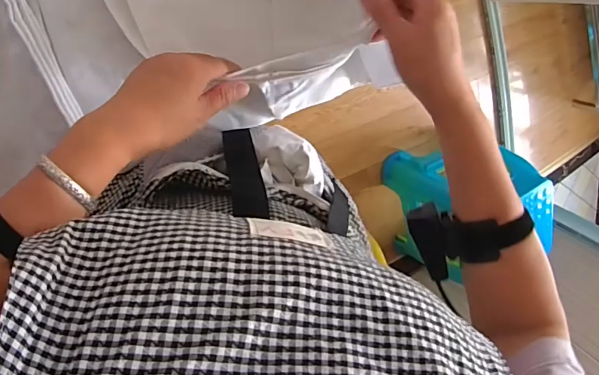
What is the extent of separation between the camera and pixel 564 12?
1.797 m

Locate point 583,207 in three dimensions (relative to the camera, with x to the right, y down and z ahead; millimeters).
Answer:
(1484, 177, 2082)

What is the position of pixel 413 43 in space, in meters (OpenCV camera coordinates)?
(0.093, -0.109, 0.343)

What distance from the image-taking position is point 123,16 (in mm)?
411

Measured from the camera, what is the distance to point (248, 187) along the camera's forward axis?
0.407m

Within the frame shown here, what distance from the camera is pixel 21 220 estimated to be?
0.289 metres

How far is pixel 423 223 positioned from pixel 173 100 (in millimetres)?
244

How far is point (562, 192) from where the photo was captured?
2.015 m

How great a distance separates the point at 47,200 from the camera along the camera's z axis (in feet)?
0.987

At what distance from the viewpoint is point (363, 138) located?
1.527m

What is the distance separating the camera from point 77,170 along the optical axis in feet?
1.037

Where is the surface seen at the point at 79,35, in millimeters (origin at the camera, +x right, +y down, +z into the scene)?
(-224, -150, 413)

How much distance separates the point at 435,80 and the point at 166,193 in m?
0.277

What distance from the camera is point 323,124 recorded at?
4.809ft

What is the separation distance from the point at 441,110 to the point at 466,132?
27 mm

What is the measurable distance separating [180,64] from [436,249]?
0.922 ft
